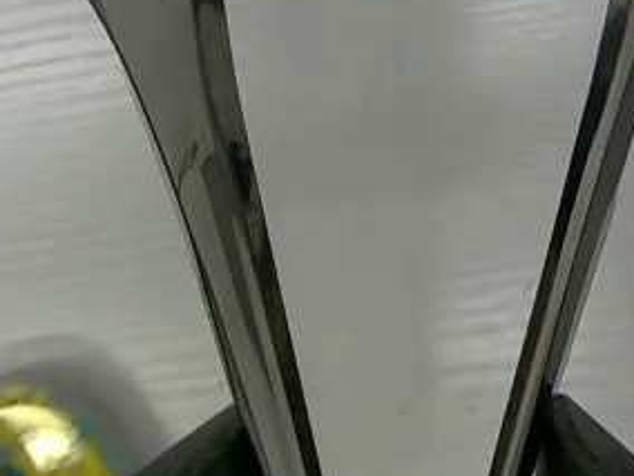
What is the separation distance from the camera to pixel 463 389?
24.6 centimetres

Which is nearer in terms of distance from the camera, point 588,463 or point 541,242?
point 588,463

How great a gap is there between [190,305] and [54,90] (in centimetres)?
6.4

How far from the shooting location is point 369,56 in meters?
0.22

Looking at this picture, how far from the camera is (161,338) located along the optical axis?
250 millimetres

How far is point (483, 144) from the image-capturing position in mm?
227

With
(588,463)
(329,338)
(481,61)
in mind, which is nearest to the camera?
(588,463)

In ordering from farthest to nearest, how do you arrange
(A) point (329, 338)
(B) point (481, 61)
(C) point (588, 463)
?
(A) point (329, 338), (B) point (481, 61), (C) point (588, 463)

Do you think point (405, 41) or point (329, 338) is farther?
point (329, 338)

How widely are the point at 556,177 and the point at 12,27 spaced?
0.14m

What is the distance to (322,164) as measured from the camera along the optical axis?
0.762 feet

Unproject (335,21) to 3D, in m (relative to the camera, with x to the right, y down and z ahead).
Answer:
(0.005, -0.053, 0.222)

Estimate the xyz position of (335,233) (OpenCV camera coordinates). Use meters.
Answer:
(0.005, -0.001, 0.237)

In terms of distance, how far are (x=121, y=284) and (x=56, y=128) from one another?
0.04m

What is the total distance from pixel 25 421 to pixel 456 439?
0.393 ft

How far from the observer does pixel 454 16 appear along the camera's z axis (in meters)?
0.22

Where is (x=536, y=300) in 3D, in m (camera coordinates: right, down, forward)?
(0.060, 0.017, 0.236)

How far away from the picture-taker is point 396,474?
256 millimetres

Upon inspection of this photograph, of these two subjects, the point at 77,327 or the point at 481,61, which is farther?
the point at 77,327

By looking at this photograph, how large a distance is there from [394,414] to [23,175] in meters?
0.12

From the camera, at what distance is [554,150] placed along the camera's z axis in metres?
0.23

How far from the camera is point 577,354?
241mm

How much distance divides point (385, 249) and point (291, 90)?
48 mm
